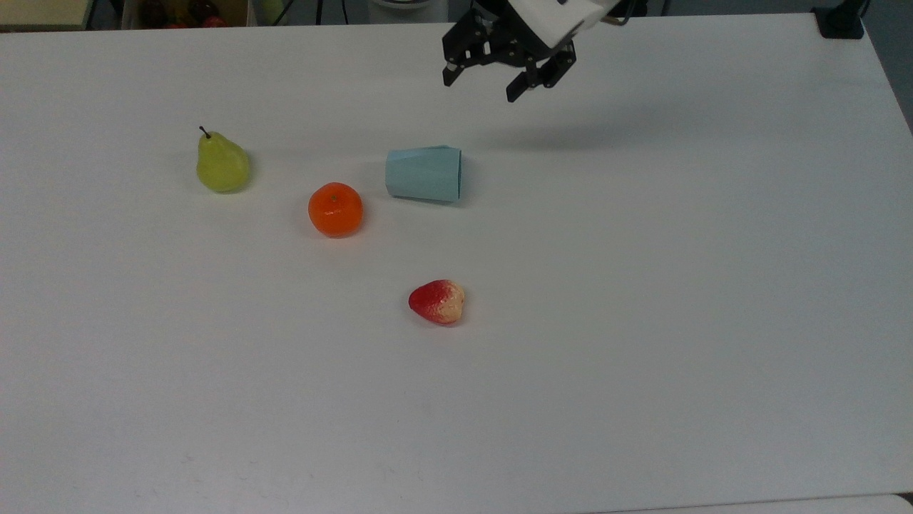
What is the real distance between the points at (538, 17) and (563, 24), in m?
0.02
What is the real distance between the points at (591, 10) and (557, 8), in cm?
3.7
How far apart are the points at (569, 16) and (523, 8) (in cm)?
4.3
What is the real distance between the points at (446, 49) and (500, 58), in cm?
6.1
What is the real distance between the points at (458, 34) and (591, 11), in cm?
15.6
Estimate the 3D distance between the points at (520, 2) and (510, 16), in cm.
8.3
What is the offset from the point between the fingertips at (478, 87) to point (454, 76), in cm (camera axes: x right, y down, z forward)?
-2.9, -0.2, -4.3
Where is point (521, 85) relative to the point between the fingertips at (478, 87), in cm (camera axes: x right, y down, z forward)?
5.2, -0.2, -0.4
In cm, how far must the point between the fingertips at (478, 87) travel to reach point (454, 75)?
5.3
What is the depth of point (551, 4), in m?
0.58
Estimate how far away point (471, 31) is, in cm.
67.0
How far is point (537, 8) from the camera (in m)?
0.58
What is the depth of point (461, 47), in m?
0.69
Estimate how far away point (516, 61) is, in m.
0.73
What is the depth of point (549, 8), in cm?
58.1
